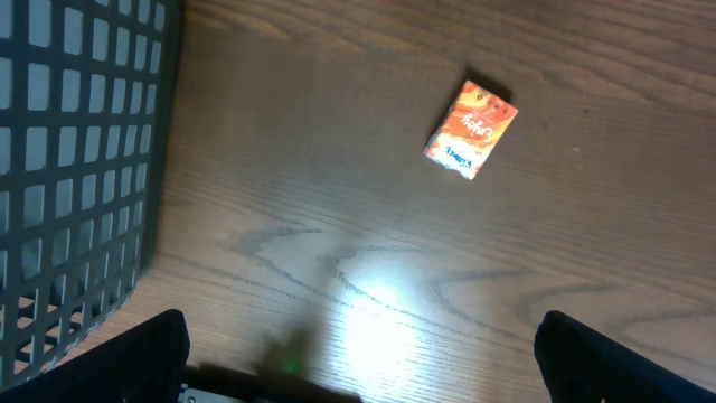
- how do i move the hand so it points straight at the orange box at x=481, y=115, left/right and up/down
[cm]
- right by 10.5 cm, then up by 0.1 cm
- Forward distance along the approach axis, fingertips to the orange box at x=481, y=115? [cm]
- 24.5 cm
